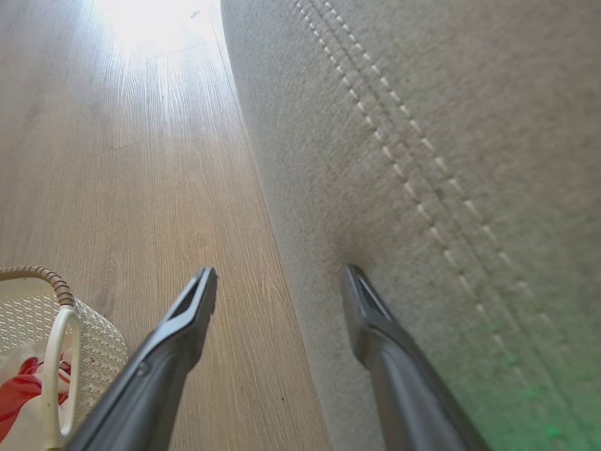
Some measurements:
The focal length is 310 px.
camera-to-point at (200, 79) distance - 25.3 inches
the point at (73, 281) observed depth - 16.8 inches
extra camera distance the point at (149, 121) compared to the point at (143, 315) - 7.4 inches
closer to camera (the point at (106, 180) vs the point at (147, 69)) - The point at (106, 180)
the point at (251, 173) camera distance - 19.8 inches
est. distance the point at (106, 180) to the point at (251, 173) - 10.4 inches
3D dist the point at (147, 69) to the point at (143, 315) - 22.6 inches
